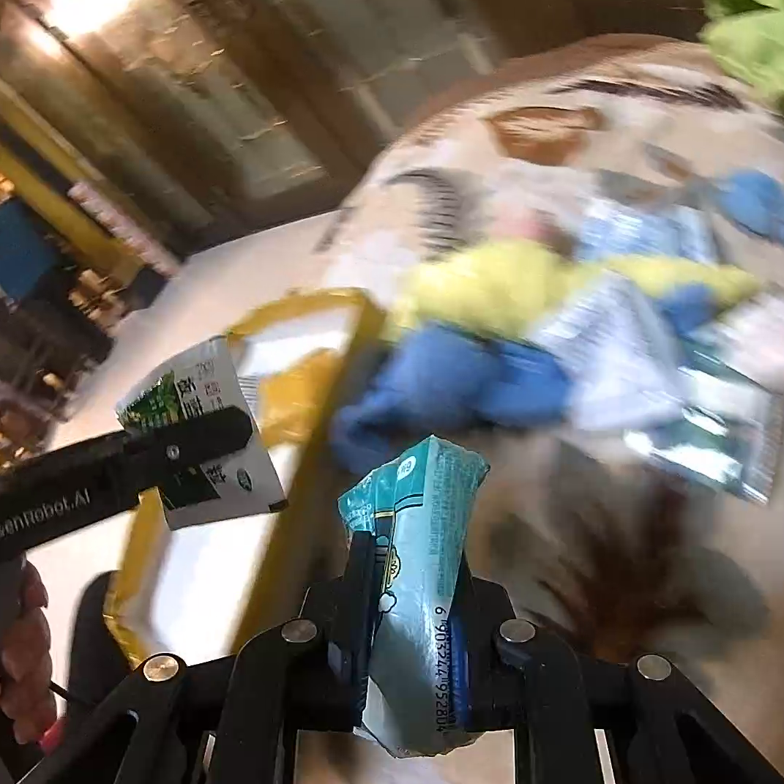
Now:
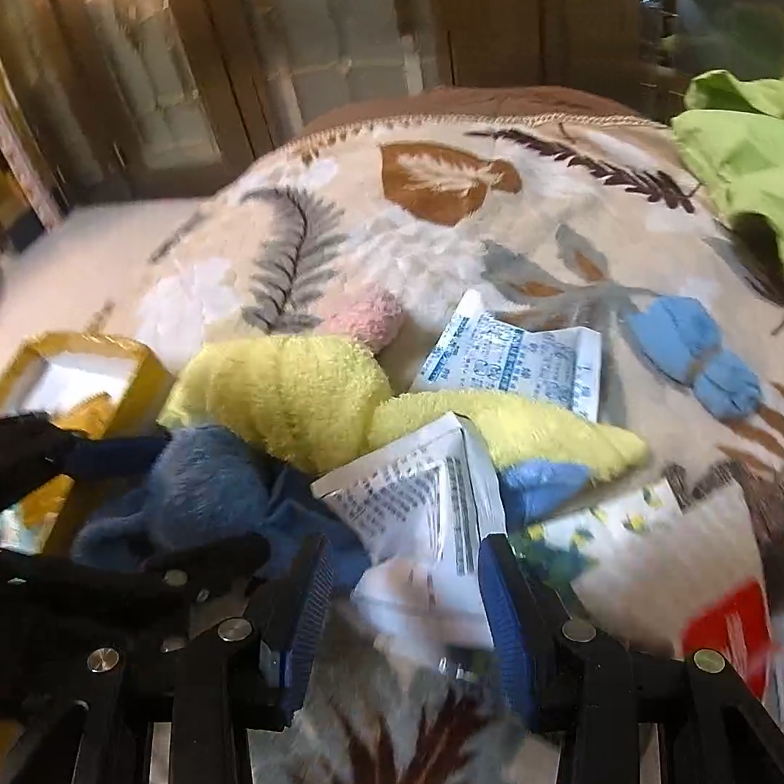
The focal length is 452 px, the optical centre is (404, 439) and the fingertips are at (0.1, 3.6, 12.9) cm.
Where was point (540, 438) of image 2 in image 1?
[679, 280]
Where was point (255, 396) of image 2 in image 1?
[473, 287]
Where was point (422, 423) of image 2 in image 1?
[595, 282]
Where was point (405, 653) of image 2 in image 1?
[614, 449]
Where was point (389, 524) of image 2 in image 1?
[590, 351]
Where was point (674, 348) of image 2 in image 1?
[756, 210]
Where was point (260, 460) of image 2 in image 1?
[479, 337]
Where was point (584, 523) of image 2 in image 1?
[722, 331]
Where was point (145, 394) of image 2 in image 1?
[365, 329]
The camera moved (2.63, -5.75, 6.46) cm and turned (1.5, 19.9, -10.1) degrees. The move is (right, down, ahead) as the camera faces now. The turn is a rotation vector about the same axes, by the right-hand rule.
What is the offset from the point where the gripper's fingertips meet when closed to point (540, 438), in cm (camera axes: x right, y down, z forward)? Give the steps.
Same point in image 1: (679, 280)
Lens distortion: too large to triangulate
Depth ≈ 16.6 cm
Right of the camera = (x - centre x) * depth / focal length = (540 - 404) * 16.6 / 452 = 5.0 cm
Down from the camera = (y - centre y) * depth / focal length = (438 - 439) * 16.6 / 452 = 0.0 cm
Offset = (right, down, depth) - fingertips = (5.0, 0.0, 16.6) - (0.1, 3.6, 12.9) = (4.9, -3.6, 3.7) cm
Would closing now pinch that exact spot? no
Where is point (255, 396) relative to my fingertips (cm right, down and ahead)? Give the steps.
Same point in image 1: (473, 287)
Lens distortion: too large to triangulate
Depth ≈ 16.6 cm
Right of the camera ≈ -5.7 cm
Down from the camera ≈ -1.7 cm
Offset = (right, down, depth) - fingertips = (-5.7, -1.7, 16.6) - (0.1, 3.6, 12.9) = (-5.8, -5.3, 3.7) cm
Would closing now pinch that exact spot? no
